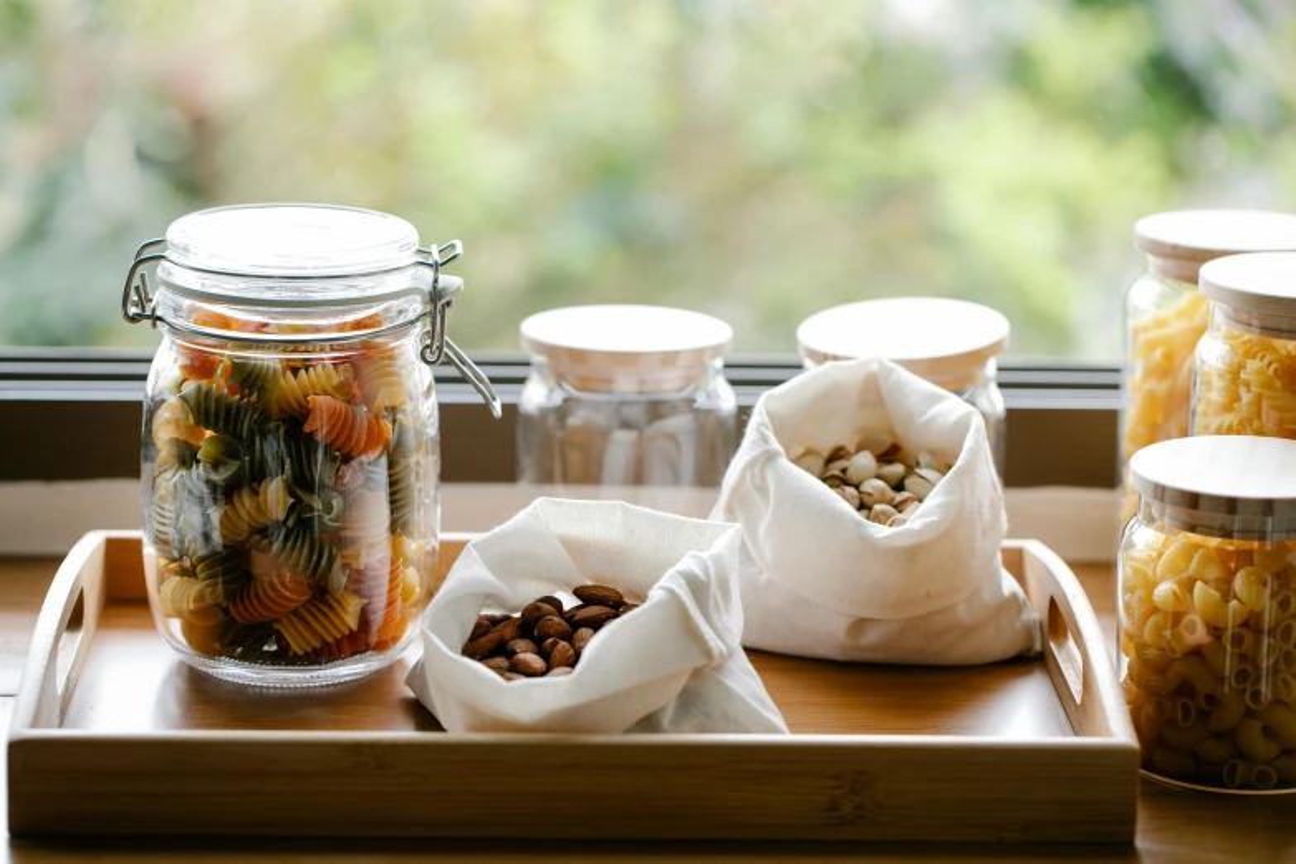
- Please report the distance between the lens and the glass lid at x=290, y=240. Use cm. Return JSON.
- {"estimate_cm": 89}
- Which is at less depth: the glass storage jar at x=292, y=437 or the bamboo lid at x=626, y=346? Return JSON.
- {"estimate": "glass storage jar"}
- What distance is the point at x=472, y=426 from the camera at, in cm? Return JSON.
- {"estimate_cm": 114}
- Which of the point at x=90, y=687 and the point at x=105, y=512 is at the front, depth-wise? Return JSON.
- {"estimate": "point at x=90, y=687"}
